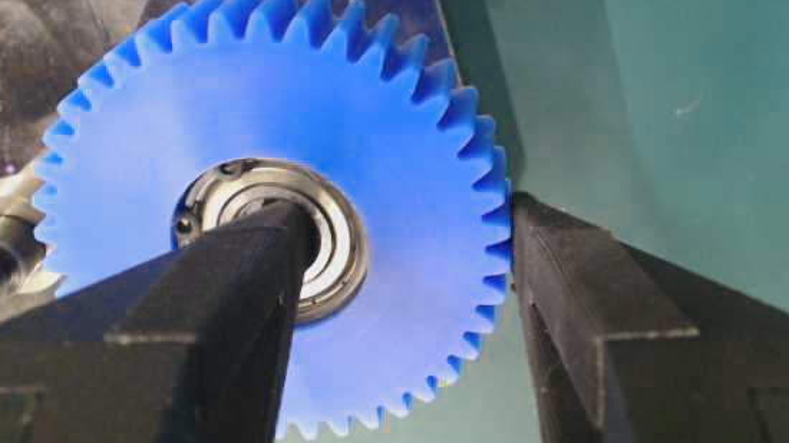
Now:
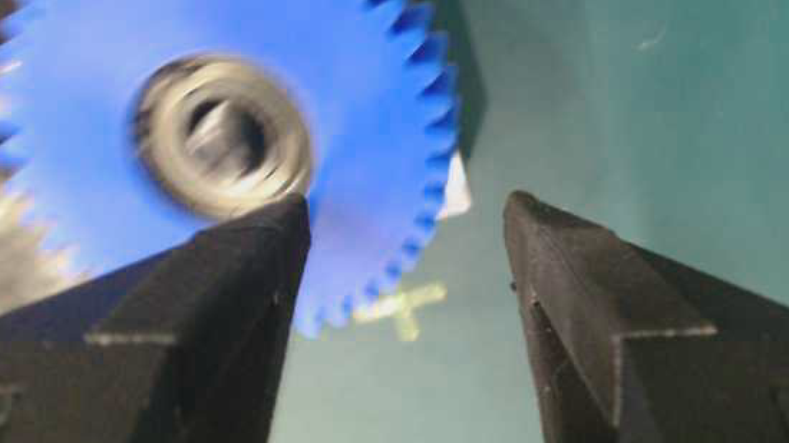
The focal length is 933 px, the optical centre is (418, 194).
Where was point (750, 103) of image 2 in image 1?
[783, 172]
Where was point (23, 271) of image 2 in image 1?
hidden
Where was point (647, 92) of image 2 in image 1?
[683, 160]
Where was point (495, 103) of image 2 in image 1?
[535, 169]
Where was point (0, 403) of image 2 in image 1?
on the gripper
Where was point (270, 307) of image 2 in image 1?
on the gripper
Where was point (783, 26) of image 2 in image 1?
out of view
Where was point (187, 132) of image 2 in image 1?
moved
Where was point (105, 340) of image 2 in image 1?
on the gripper
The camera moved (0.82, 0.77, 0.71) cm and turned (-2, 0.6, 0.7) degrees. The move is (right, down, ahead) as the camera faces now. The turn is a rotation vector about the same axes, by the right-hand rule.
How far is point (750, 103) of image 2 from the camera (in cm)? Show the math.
Same point in image 1: (783, 172)
Lens distortion: small
With the camera's turn undone = (783, 172) rotated by (2, -0.6, -0.7) degrees = (772, 135)
Disparity in y = 135 - 103 = 32 px
Pixels from centre = 135 - 194 = -59 px
Depth = (focal length * move down - pixels from centre * move ahead) / disparity = (933 * 0.77 - (-59) * 0.71) / 32 = (718.41 - (-41.89)) / 32 = 760.3 / 32 = 23.8 cm
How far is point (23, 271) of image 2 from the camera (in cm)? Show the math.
Same point in image 1: hidden, so can't triangulate
Estimated depth ~ 24.8 cm
